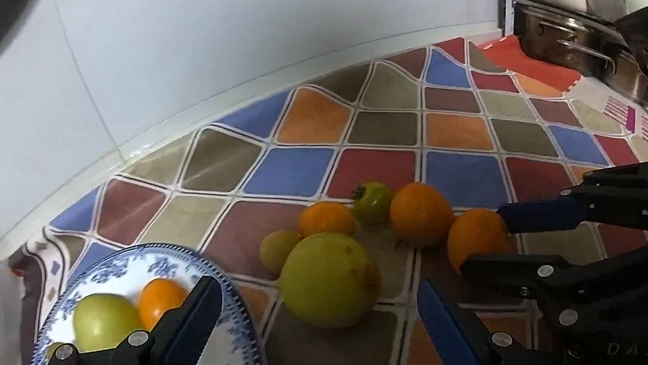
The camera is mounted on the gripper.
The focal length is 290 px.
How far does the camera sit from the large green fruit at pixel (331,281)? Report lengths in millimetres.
124 millimetres.
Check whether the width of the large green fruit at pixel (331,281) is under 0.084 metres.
Yes.
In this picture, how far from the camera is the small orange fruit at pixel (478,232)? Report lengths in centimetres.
13.5 centimetres.
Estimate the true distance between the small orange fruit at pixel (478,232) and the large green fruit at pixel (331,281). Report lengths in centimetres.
8.0 centimetres.
